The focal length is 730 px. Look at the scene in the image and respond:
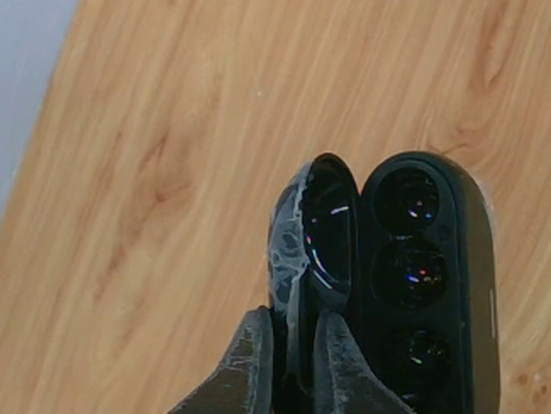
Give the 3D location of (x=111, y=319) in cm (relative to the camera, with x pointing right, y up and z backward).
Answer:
(-11.5, -8.0, -51.8)

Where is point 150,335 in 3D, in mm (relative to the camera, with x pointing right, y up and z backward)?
(-84, -87, -496)

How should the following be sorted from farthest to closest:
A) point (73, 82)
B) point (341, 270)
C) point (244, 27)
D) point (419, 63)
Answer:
1. point (73, 82)
2. point (244, 27)
3. point (419, 63)
4. point (341, 270)

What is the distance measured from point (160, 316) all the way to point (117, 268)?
5.3 cm

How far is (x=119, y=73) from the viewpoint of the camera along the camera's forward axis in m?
0.55

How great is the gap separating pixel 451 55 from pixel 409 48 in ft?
0.09

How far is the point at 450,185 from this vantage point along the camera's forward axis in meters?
0.15

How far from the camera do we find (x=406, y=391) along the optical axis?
0.471 feet

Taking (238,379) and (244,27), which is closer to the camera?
(238,379)

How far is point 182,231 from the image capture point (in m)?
0.50

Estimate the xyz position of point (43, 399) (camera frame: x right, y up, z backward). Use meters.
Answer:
(-0.171, -0.143, -0.541)

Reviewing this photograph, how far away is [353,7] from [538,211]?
0.17 meters

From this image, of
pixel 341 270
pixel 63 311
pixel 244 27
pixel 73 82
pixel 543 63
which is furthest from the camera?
pixel 73 82

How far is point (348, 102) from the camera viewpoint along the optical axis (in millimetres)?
444

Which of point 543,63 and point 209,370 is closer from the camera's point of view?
point 543,63

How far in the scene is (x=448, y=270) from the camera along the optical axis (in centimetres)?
14.4

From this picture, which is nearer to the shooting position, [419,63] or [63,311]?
[419,63]

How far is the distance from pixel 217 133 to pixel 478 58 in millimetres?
178

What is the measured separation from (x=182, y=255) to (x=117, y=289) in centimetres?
6.1

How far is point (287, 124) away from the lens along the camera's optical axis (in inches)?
18.34

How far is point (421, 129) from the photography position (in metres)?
0.41

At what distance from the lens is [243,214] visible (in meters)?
0.47

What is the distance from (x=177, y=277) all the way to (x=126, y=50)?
7.11 inches
